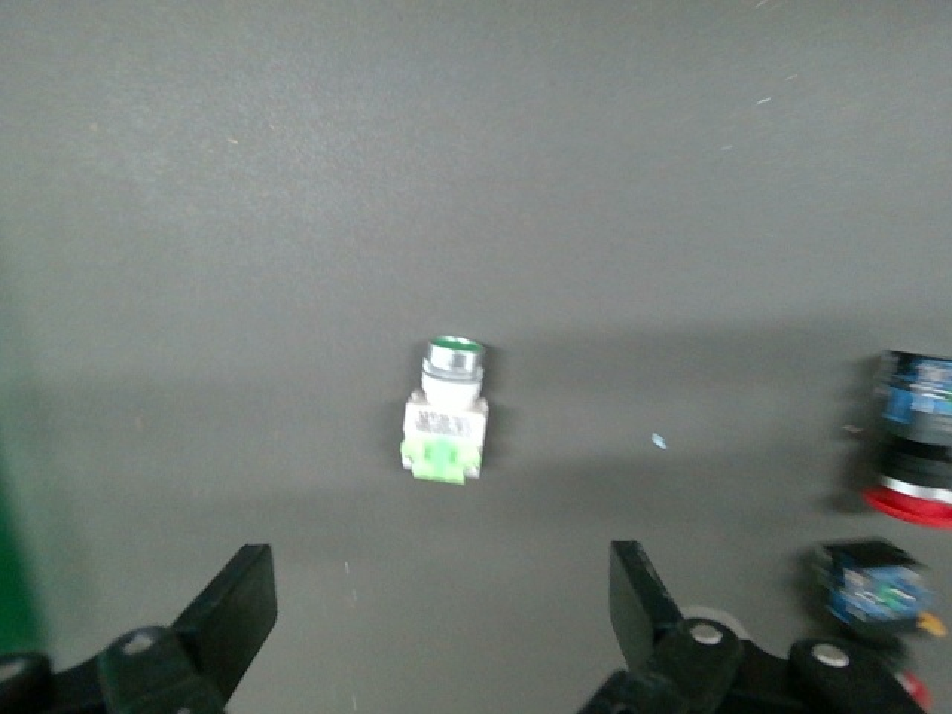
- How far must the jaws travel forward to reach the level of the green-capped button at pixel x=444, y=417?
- roughly 102 mm
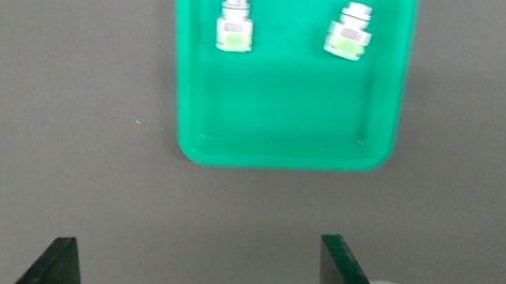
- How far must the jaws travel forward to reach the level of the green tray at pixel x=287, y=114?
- roughly 369 mm
